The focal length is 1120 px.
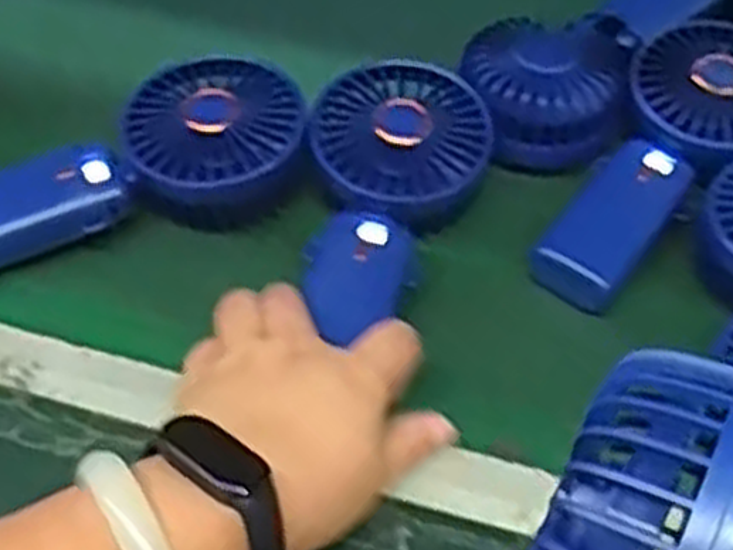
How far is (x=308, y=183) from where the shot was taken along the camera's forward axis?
0.559m

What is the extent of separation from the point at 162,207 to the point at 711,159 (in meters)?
0.267

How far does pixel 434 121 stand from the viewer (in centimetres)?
53.8

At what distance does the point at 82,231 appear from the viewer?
1.747ft

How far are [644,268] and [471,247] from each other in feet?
0.298

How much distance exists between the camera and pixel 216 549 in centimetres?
36.4

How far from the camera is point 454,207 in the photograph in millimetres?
535

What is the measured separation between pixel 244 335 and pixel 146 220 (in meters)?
0.121

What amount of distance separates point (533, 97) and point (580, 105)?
0.96 inches

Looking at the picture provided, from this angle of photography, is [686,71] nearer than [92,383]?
No

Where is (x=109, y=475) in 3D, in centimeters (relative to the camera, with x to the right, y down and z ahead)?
(-8.4, 6.6, 36.7)

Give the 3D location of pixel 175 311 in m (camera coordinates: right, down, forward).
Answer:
(-0.099, 0.019, 0.583)

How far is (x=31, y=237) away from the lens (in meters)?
0.523

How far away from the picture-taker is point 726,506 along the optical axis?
0.215 meters

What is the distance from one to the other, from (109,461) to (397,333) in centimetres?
14.2

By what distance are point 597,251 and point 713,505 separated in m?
0.316

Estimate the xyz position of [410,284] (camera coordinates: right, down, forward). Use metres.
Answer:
(0.020, 0.004, 0.512)

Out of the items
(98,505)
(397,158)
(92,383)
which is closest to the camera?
(98,505)

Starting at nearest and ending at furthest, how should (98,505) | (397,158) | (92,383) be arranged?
(98,505)
(92,383)
(397,158)

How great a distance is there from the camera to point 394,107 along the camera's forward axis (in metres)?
0.538

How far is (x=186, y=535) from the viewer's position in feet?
1.180

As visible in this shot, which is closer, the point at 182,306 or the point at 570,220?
the point at 570,220

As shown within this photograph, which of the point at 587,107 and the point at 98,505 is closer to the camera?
the point at 98,505
